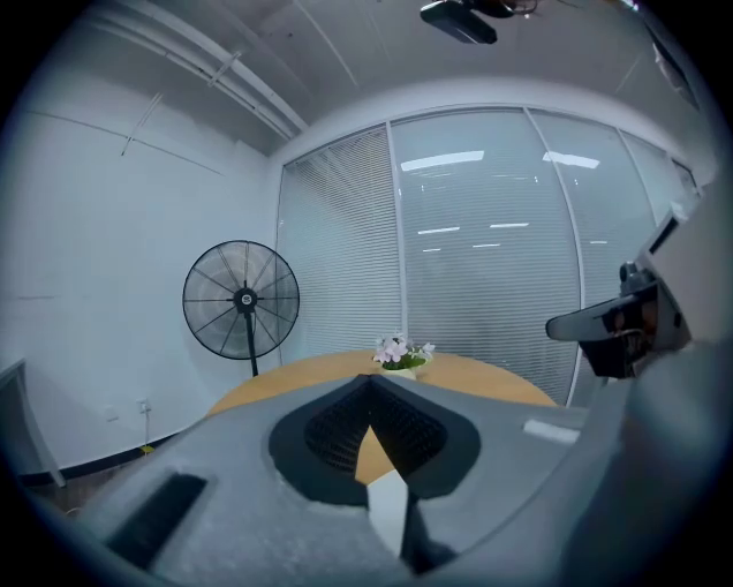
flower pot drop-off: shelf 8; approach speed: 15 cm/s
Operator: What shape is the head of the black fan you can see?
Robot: The fan's head is round.
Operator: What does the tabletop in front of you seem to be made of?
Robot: Wood or a wood-look material.
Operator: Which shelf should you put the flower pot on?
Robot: Shelf 8.
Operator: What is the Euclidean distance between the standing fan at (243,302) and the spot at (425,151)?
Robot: Straight line: 159.7 centimetres.
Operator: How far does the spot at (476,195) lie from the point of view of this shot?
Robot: 85.2 centimetres, roughly.
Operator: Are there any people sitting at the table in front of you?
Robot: No, nobody is sitting at the table.
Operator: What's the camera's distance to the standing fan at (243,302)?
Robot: It's 101.2 centimetres away.
